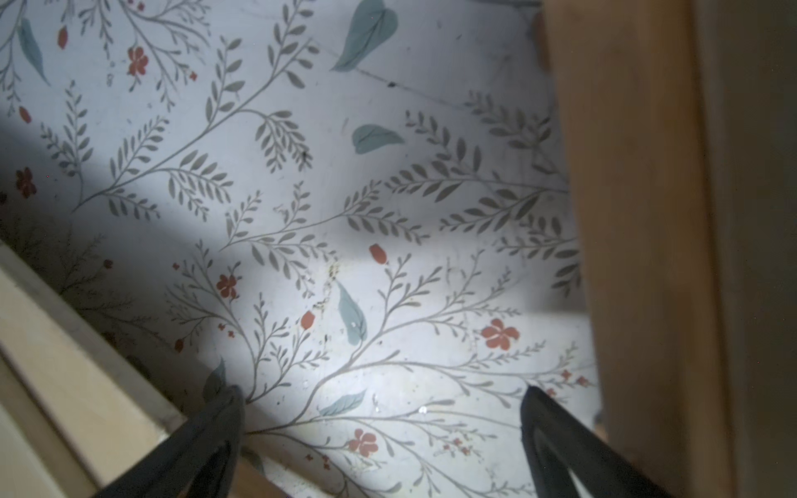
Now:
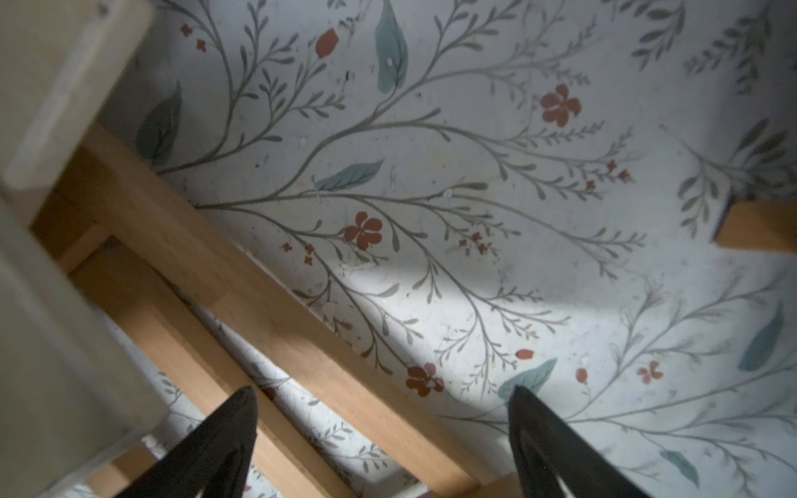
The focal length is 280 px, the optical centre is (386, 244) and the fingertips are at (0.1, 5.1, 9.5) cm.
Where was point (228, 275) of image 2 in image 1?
out of view
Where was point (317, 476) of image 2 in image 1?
out of view
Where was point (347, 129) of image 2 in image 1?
[334, 372]
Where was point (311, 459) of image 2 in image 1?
out of view
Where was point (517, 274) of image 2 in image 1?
[504, 471]
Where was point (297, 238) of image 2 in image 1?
[315, 450]
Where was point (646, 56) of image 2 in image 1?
[566, 285]
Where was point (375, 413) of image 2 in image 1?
out of view
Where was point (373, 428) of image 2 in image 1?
out of view
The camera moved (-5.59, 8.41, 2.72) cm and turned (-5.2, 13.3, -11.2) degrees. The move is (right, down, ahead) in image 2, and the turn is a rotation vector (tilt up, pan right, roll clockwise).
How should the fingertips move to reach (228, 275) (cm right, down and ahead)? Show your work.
In image 1: out of view, so can't triangulate
Estimated depth ~ 9.8 cm
Right of the camera = (x - centre x) * depth / focal length = (228 - 386) * 9.8 / 280 = -5.5 cm
Down from the camera = (y - centre y) * depth / focal length = (275 - 244) * 9.8 / 280 = 1.1 cm
From the fingertips = (right, down, depth) - fingertips = (-5.5, 1.1, 9.8) - (0.1, 5.1, 9.5) = (-5.6, -4.0, 0.3) cm
Between the fingers? no
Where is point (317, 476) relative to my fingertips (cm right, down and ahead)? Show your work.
In image 1: out of view, so can't triangulate
Estimated depth ~ 14.0 cm
Right of the camera ~ -3.5 cm
Down from the camera ~ 10.8 cm
From the fingertips = (right, down, depth) - fingertips = (-3.5, 10.8, 14.0) - (0.1, 5.1, 9.5) = (-3.6, 5.7, 4.5) cm
Between the fingers? no
